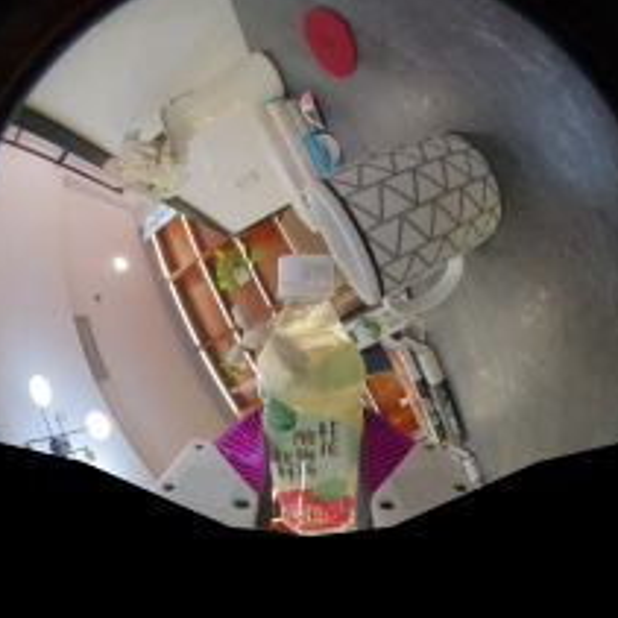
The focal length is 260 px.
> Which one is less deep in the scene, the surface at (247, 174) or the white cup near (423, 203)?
white cup near (423, 203)
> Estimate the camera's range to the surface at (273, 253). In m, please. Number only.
2.486
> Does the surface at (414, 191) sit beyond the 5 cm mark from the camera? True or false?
True
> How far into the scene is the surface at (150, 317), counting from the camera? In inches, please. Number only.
83.7
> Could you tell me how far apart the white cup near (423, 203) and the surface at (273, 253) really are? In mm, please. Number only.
2471
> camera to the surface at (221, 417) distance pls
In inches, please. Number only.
96.3
